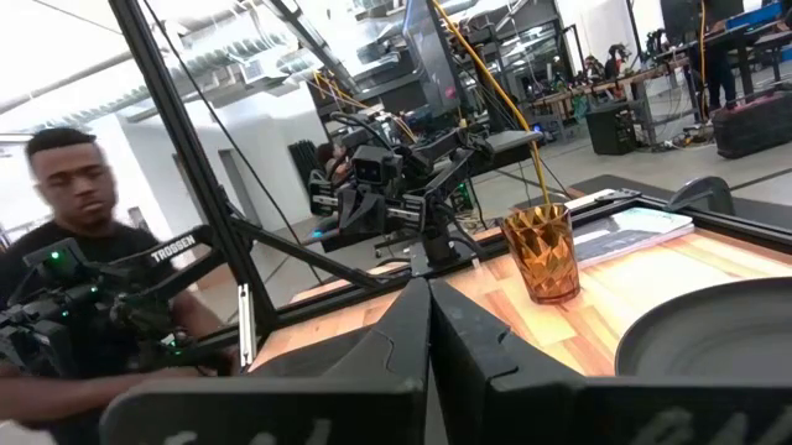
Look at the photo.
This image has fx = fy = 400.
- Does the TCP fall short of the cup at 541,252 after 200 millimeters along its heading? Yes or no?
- yes
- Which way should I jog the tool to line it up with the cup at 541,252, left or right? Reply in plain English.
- Pretty sure it's right.
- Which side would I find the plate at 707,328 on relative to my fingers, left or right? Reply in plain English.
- The plate at 707,328? right.
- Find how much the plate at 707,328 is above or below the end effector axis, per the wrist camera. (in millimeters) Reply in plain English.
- A correction of 157 millimeters down.
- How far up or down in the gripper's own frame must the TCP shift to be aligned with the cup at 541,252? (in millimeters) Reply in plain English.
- Go 153 millimeters down.
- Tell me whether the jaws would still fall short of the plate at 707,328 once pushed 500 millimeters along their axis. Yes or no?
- no
